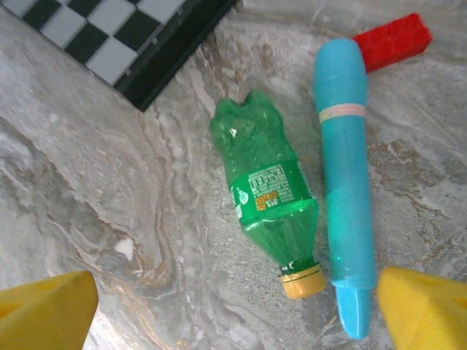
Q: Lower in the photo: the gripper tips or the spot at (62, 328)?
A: the spot at (62, 328)
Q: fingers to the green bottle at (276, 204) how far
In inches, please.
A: 4.1
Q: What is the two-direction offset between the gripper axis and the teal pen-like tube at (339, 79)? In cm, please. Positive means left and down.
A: (-8.4, -4.4)
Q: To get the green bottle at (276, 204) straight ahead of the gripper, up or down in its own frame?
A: down
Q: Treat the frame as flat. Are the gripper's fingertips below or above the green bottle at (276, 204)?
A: below
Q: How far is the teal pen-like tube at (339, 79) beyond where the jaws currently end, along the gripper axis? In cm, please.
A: 16.8
